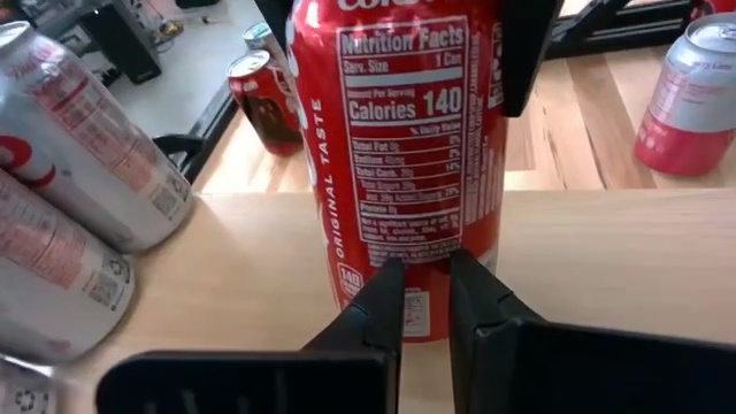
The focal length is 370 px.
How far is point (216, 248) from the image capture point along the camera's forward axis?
0.220 meters

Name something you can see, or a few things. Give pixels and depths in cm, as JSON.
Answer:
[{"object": "cola can", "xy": [403, 151], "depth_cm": 9.3}]

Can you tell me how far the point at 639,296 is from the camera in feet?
0.475

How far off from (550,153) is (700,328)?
0.287m

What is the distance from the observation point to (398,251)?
0.352 ft

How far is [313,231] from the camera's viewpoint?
0.209 m

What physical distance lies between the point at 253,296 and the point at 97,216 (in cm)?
9.8

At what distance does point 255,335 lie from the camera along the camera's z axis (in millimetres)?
177

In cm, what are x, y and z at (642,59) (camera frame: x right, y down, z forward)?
(33.3, -18.5, 45.1)

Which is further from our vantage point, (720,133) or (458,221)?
(720,133)

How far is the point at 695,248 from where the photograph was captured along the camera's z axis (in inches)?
5.95

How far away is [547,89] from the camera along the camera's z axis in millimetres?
459

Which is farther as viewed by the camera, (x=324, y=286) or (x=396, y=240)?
(x=324, y=286)

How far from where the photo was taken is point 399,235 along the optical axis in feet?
0.345

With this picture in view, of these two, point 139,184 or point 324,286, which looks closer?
point 324,286

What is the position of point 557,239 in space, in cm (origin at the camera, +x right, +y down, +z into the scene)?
(8.5, 1.4, 16.9)

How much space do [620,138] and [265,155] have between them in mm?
427
